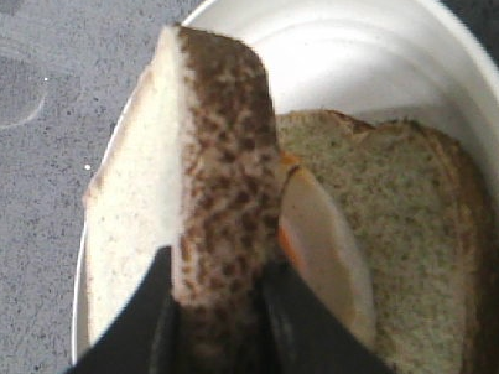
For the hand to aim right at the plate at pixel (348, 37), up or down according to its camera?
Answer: Up.
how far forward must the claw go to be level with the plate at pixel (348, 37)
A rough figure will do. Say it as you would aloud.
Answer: Eight centimetres.
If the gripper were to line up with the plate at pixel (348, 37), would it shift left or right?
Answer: Right.
